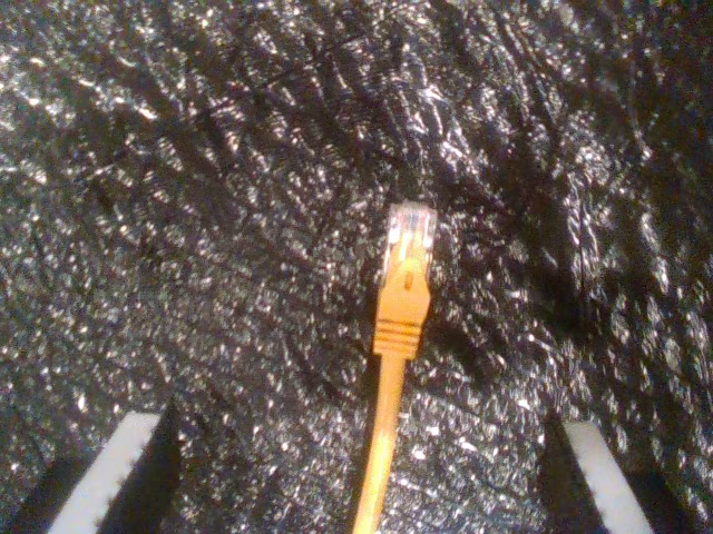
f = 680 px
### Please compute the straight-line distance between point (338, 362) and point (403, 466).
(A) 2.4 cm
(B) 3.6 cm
B

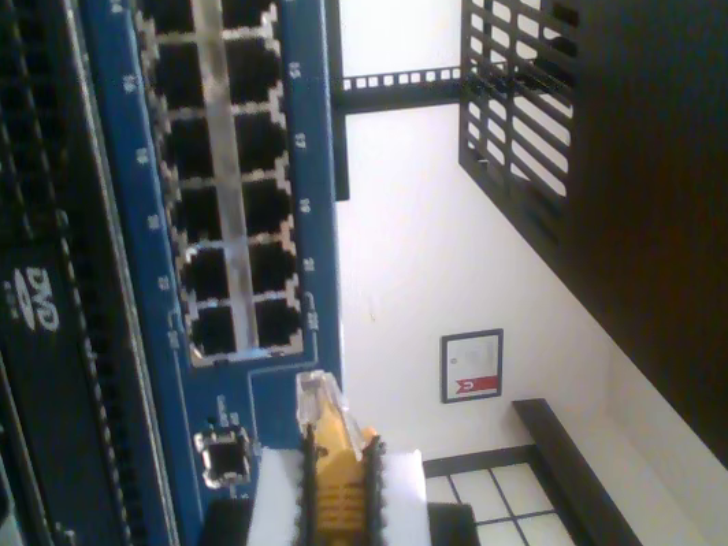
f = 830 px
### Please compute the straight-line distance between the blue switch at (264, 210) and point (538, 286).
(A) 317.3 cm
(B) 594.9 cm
A

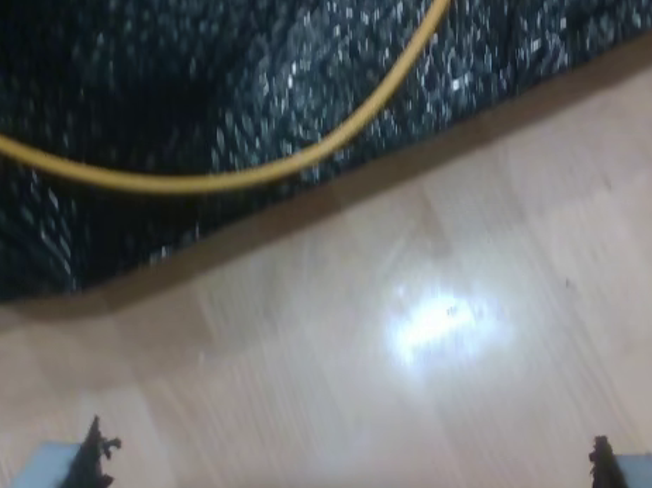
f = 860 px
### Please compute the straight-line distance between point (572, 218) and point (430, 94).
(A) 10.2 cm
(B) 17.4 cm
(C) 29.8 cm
A

